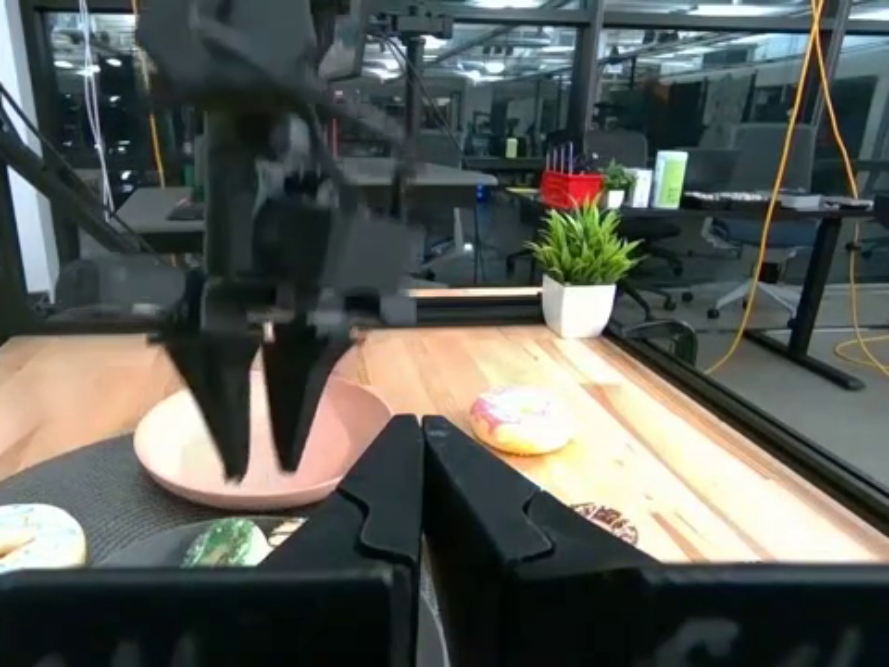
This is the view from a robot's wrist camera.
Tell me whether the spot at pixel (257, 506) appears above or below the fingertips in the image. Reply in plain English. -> In the image, the spot at pixel (257, 506) is below the fingertips.
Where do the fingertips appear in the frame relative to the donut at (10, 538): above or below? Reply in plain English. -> In the frame, the fingertips are above the donut at (10, 538).
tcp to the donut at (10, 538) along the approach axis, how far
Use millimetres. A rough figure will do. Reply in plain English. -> That'd be 175mm.
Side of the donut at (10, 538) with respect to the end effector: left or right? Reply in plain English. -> Left, I think.
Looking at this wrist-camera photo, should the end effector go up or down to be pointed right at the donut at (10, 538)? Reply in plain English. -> The gripper should go down.
